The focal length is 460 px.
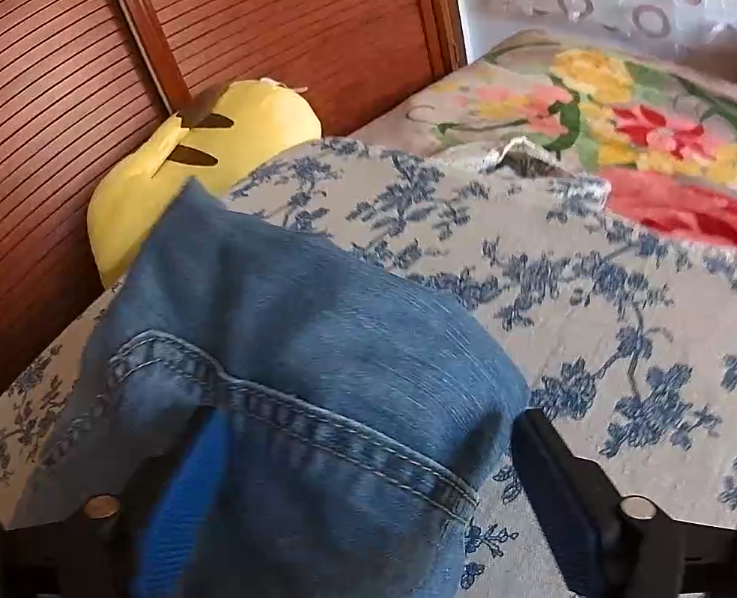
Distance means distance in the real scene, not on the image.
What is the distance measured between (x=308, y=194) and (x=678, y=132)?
0.783 m

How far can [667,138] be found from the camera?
69.6 centimetres

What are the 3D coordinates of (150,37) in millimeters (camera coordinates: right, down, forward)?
(-330, -395, 567)

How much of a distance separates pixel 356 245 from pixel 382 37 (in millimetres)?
829

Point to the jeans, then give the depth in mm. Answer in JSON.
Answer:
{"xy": [299, 383], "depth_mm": 110}

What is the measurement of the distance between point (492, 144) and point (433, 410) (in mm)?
665

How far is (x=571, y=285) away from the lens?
21.8cm

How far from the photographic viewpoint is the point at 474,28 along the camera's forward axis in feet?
5.856

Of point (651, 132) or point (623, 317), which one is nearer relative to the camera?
point (623, 317)

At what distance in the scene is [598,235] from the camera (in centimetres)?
23.5

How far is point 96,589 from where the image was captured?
49mm

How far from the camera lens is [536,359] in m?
0.197

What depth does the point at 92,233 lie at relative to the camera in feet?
1.741

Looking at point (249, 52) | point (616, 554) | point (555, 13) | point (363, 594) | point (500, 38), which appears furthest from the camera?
point (500, 38)

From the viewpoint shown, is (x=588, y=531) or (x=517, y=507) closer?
(x=588, y=531)

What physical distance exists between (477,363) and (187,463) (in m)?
0.079

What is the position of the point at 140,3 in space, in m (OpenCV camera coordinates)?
(-0.340, -0.439, 0.529)

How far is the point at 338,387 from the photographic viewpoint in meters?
0.109

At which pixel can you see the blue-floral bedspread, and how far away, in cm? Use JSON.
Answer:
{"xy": [711, 383], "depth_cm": 16.4}
